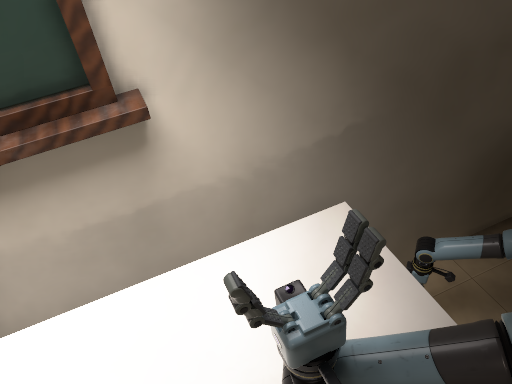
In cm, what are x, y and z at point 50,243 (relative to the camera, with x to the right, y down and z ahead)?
(-51.0, 12.8, 108.6)

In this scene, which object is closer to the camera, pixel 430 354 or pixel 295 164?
pixel 430 354

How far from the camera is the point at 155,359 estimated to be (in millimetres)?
858

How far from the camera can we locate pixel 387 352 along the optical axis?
469mm

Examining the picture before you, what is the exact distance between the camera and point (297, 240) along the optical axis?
41.22 inches

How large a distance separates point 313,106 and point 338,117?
0.324ft

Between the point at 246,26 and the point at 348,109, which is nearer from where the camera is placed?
the point at 246,26

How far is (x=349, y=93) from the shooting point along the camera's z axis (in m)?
1.188

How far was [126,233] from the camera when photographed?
3.816 feet

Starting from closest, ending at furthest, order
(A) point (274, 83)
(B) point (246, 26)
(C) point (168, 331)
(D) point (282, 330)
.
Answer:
(D) point (282, 330)
(C) point (168, 331)
(B) point (246, 26)
(A) point (274, 83)

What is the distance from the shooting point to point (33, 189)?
0.984 m

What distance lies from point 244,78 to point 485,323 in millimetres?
757

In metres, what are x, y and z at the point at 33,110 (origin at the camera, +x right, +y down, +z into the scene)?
(-0.432, -0.158, 0.850)

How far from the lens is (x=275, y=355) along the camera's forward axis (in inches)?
32.91

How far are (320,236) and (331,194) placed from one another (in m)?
0.378

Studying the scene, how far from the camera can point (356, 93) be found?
3.929 ft

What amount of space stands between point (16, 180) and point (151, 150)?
0.975 feet

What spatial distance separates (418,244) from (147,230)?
83.4cm

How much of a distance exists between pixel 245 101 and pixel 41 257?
0.643 metres

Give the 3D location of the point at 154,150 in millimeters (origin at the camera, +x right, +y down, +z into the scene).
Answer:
(-243, -99, 1050)

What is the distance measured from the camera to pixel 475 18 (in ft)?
3.972

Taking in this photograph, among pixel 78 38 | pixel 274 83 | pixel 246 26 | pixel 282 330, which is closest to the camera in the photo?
pixel 282 330
